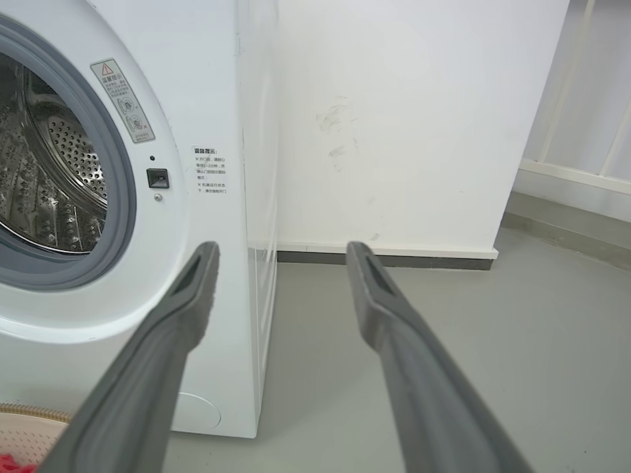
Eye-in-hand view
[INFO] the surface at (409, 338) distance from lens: 8 centimetres
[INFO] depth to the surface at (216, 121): 30 centimetres
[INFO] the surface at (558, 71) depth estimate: 129 centimetres
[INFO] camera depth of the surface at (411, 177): 96 centimetres
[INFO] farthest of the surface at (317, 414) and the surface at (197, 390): the surface at (317, 414)
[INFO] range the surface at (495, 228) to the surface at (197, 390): 94 centimetres
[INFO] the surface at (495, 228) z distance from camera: 103 centimetres
